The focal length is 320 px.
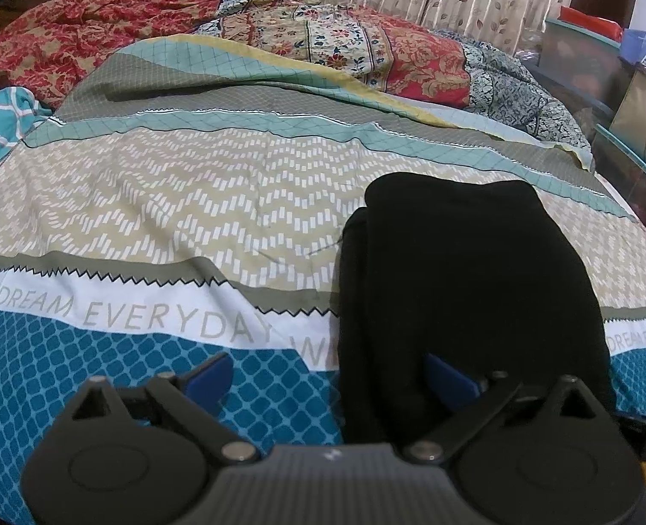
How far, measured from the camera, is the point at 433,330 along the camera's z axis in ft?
0.494

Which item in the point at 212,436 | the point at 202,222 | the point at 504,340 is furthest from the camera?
the point at 202,222

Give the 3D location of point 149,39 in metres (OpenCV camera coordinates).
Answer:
(-0.406, -0.528, 0.521)

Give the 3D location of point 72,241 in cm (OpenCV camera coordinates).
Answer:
(-20.8, -2.2, 20.4)

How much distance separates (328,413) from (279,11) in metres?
0.918

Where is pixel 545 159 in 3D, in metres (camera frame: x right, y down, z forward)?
(0.503, -0.246, 0.571)

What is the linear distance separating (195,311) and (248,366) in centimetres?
4.9

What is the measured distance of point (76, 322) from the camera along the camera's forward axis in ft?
0.524

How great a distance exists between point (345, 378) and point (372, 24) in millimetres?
760

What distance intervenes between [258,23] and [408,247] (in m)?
0.730

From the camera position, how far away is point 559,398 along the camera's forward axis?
6.8 centimetres

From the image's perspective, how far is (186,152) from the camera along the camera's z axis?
0.332 metres

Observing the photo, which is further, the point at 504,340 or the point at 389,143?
the point at 389,143

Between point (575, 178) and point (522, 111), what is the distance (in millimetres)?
254

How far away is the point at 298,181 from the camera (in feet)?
1.045

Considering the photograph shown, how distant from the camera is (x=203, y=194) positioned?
26.6 centimetres

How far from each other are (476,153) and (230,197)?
418mm

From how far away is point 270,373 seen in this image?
167mm

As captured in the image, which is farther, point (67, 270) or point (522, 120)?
point (522, 120)

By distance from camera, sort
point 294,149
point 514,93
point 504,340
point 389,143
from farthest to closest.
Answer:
point 514,93 > point 389,143 > point 294,149 > point 504,340

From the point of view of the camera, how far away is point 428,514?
0.129 feet

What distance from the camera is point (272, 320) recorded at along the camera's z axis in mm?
195
